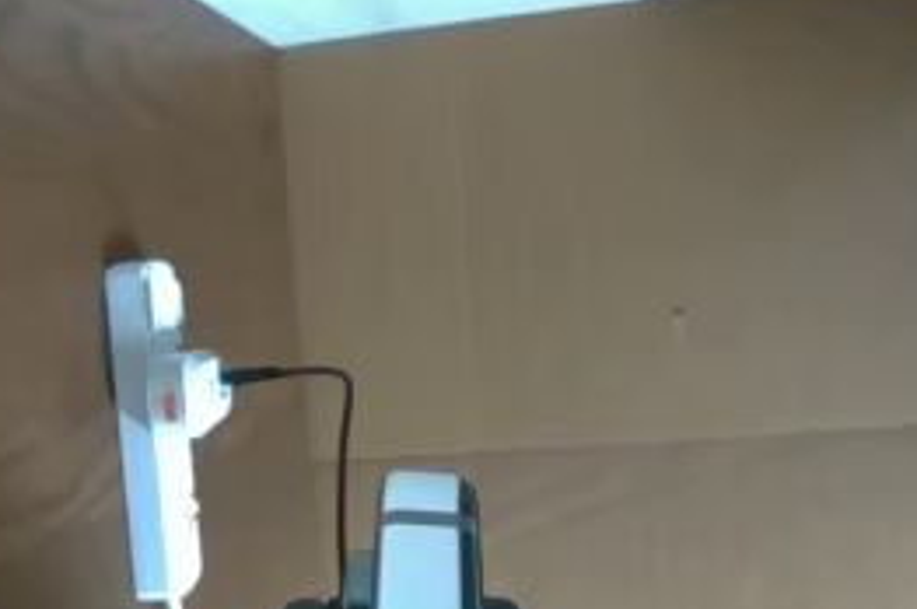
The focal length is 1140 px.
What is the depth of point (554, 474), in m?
1.066
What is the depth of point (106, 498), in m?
0.668
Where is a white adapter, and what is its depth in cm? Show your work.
Pixel: (169, 393)
Opposite edges: (157, 259), (192, 586)
Apparent size = √((192 − 157)² + (586 − 259)²) = 329 px
Real size ≈ 21.0 cm
Depth = focal length × real size / apparent size = 1140 × 21.0 / 329 = 72.8 cm
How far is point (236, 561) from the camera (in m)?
0.858
